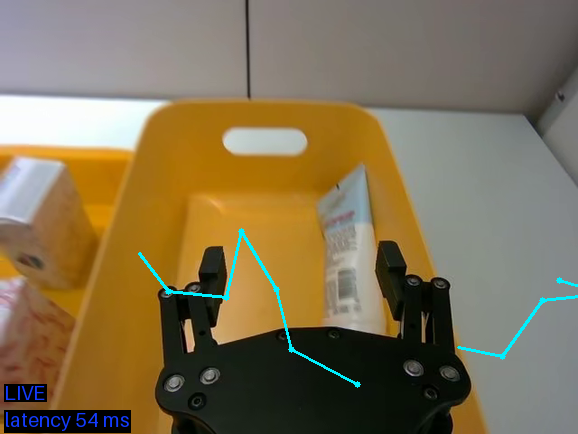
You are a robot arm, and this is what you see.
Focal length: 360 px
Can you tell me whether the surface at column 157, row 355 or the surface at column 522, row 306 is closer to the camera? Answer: The surface at column 157, row 355.
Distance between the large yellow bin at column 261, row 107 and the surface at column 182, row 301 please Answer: 204 mm.
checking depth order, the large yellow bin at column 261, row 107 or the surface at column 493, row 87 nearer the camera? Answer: The large yellow bin at column 261, row 107.
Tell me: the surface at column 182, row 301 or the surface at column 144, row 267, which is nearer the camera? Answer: The surface at column 182, row 301.
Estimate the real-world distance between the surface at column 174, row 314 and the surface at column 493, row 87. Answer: 510 mm.
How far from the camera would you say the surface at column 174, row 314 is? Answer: 141 mm.
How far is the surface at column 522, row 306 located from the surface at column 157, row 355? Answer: 325 mm.
